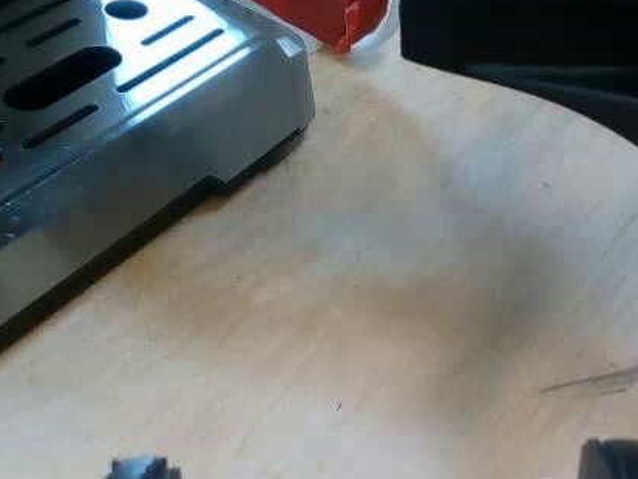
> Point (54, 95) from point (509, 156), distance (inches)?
8.8
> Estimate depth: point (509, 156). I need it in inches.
18.8
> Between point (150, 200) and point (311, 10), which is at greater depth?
point (150, 200)
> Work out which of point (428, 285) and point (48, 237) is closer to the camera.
point (48, 237)
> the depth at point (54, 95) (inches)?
15.1
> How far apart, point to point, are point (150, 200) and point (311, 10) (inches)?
5.5
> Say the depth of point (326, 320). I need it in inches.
14.8
